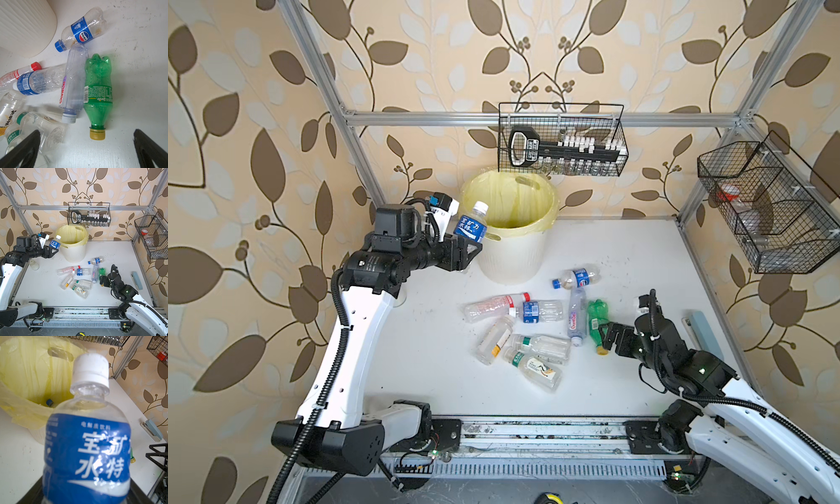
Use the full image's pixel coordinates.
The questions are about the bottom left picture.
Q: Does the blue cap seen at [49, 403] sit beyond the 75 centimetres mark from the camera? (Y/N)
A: N
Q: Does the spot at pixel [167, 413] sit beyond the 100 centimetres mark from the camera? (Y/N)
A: N
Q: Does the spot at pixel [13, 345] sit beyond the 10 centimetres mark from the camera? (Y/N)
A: Y
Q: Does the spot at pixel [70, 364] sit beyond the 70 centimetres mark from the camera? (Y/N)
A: N
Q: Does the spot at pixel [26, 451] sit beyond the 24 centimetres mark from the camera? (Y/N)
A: Y
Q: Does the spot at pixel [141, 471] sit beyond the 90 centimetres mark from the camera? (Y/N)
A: N
